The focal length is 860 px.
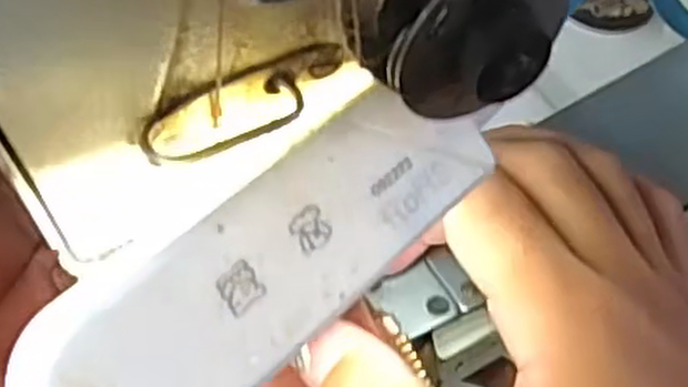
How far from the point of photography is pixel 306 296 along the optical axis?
0.394 feet

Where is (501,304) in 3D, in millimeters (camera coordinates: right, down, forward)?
(37, 26, 200)

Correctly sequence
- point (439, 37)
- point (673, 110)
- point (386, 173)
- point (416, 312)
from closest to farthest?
point (439, 37) → point (386, 173) → point (416, 312) → point (673, 110)

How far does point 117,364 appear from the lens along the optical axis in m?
0.11

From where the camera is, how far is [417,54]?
0.361 ft

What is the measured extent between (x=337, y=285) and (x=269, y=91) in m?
0.03

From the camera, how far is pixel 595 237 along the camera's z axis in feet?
0.70

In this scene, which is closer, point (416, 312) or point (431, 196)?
point (431, 196)

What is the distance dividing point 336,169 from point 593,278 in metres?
0.09

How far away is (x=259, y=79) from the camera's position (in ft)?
0.42

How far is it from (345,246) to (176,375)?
0.03 metres

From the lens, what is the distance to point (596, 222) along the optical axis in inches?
8.52

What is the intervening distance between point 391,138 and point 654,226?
129 millimetres

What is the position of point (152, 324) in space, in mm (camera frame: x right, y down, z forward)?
(-23, 16, 109)

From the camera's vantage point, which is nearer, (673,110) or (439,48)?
(439,48)

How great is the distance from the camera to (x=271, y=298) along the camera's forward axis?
0.12m

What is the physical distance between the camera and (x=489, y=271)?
0.20 meters

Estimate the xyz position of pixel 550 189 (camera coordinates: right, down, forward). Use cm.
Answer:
(5.5, -0.1, 22.1)

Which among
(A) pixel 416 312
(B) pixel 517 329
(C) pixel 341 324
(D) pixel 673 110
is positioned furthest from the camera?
(D) pixel 673 110

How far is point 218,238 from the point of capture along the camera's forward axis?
115 millimetres

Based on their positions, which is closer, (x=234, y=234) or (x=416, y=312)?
(x=234, y=234)

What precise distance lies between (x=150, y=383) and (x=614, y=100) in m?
0.22

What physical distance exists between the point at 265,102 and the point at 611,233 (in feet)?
0.40
